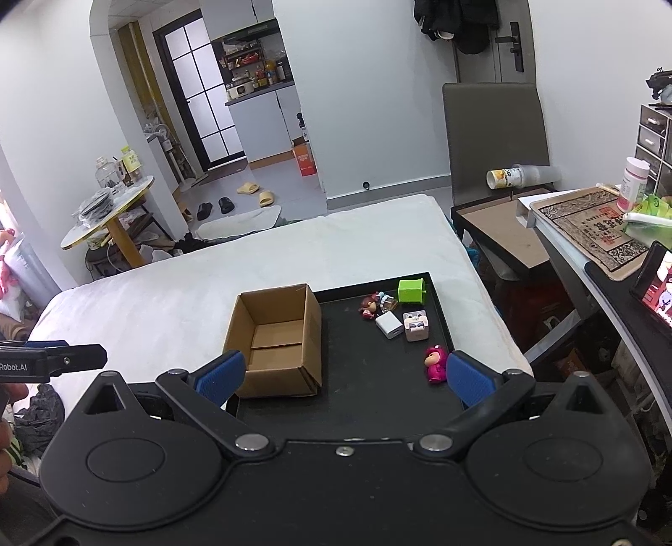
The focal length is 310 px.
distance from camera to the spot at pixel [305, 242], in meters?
around 0.90 m
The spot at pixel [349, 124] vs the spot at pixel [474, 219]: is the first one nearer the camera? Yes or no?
no
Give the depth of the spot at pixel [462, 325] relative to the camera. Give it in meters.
around 0.55 m
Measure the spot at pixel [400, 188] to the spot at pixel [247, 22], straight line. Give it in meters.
around 2.17 m
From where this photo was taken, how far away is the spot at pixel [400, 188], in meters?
around 1.88 m
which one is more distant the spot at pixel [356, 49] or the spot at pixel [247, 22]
the spot at pixel [247, 22]
